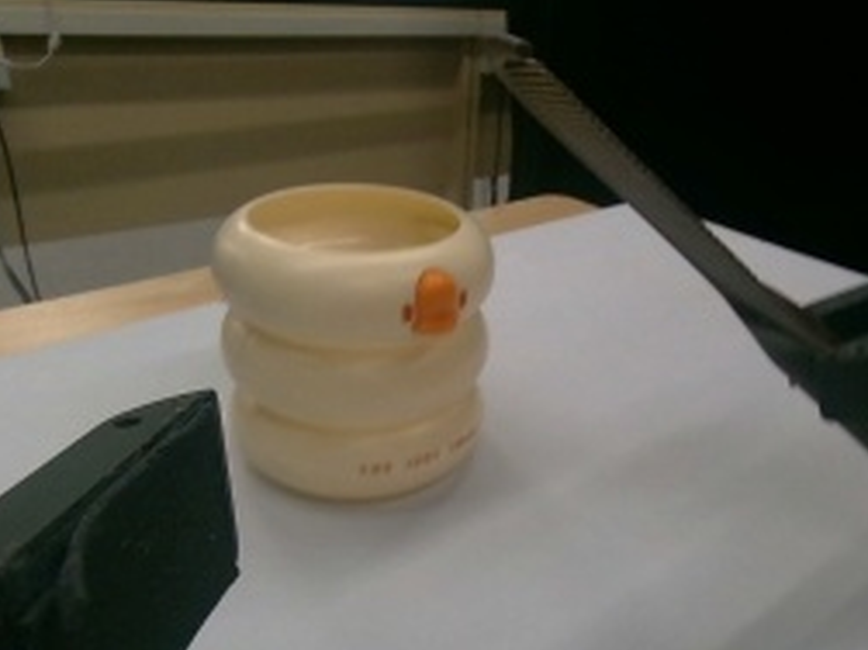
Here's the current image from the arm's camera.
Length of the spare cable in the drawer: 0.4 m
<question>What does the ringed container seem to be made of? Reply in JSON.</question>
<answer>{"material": "plastic"}</answer>
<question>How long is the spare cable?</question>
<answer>The spare cable is 0.4 m long.</answer>
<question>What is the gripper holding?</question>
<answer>The gripper isn't holding anything.</answer>
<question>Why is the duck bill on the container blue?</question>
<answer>It's orange, not blue.</answer>
<question>How broad is the cup at (354, 337) (cm)?</question>
<answer>about 10 centimeters</answer>
